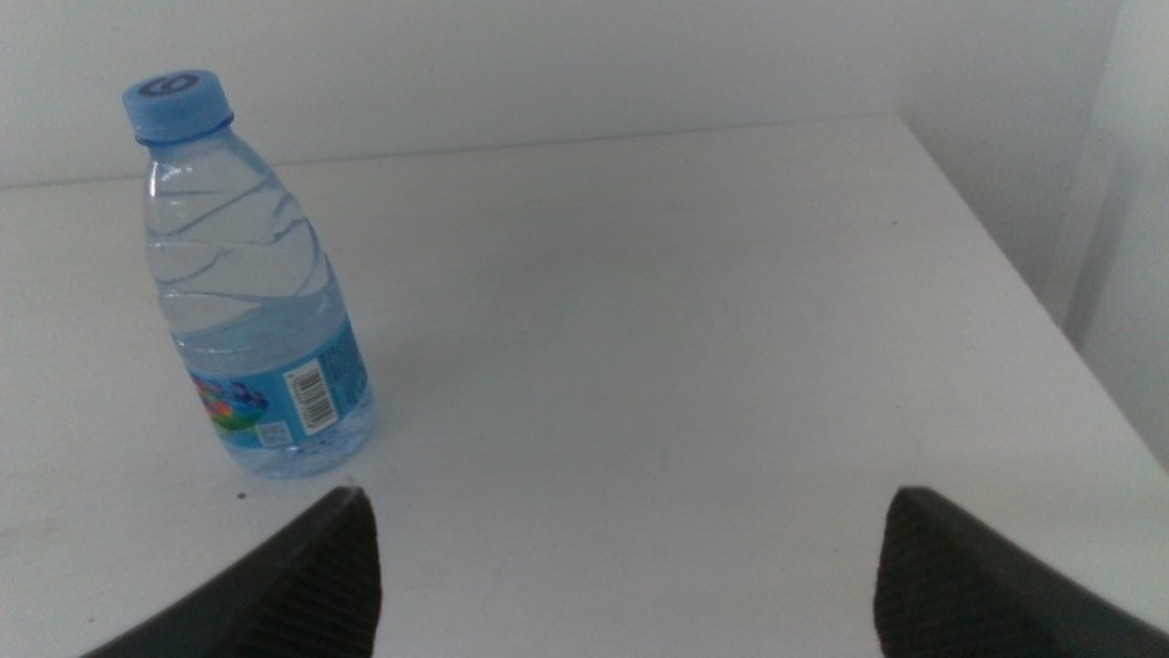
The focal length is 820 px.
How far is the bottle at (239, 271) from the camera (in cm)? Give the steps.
Real size ≈ 16.3 cm
Edges: (161, 76), (318, 470)
Size in the image = sqrt((318 - 161)^2 + (470 - 76)^2) = 424 px
Depth = focal length * real size / size in the image = 820 * 16.3 / 424 = 31.5 cm
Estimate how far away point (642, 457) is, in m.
0.35
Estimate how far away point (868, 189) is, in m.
0.52
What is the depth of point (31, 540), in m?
0.34
